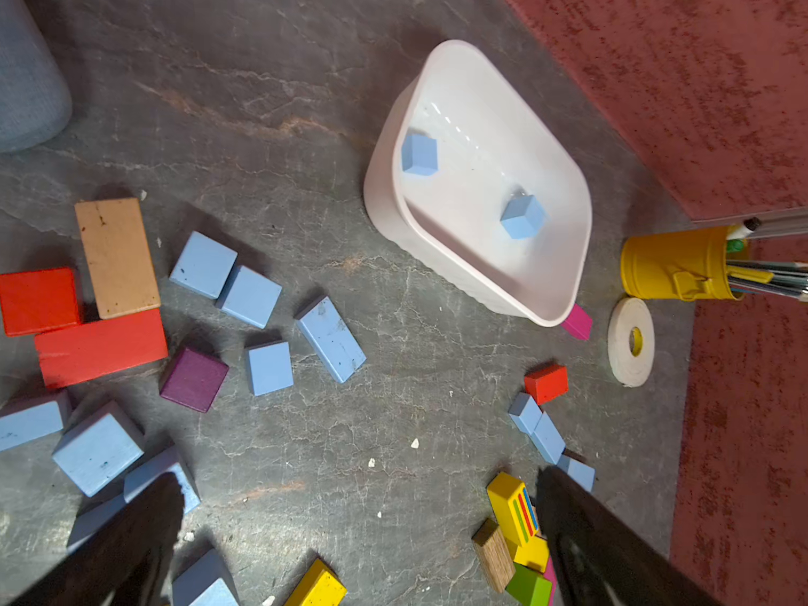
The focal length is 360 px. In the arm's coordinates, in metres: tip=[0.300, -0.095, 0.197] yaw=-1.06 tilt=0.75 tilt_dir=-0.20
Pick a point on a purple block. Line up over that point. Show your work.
Purple block: at (194, 378)
Spot straight below the gripper: (222, 378)
Offset right in the picture ≈ -0.022 m
Offset up in the picture ≈ 0.006 m
Picture right, in the arm's axes = (cos(yaw), sin(yaw)) = (cos(-1.06), sin(-1.06)) = (0.489, -0.872)
Picture up, in the arm's axes = (-sin(yaw), cos(yaw)) = (0.872, 0.489)
Move = offset right · picture right + offset up · picture up = -0.022 · (0.489, -0.872) + 0.006 · (0.872, 0.489) = (-0.006, 0.022) m
Target = tip + move = (0.300, -0.095) + (-0.006, 0.022) = (0.294, -0.073) m
Length of the move = √((-0.006)² + 0.022²) = 0.023 m
Lined up already (within 0.02 m)? 0.023 ≥ 0.02, so no
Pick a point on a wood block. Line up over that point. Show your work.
Wood block: at (116, 257)
Spot straight below the gripper: (222, 378)
Offset right in the picture ≈ -0.063 m
Offset up in the picture ≈ 0.072 m
Picture right, in the arm's axes = (cos(yaw), sin(yaw)) = (cos(-1.06), sin(-1.06)) = (0.489, -0.872)
Picture up, in the arm's axes = (-sin(yaw), cos(yaw)) = (0.872, 0.489)
Move = offset right · picture right + offset up · picture up = -0.063 · (0.489, -0.872) + 0.072 · (0.872, 0.489) = (0.032, 0.090) m
Target = tip + move = (0.300, -0.095) + (0.032, 0.090) = (0.332, -0.005) m
Length of the move = √(0.032² + 0.090²) = 0.096 m
Lined up already (within 0.02 m)? 0.096 ≥ 0.02, so no
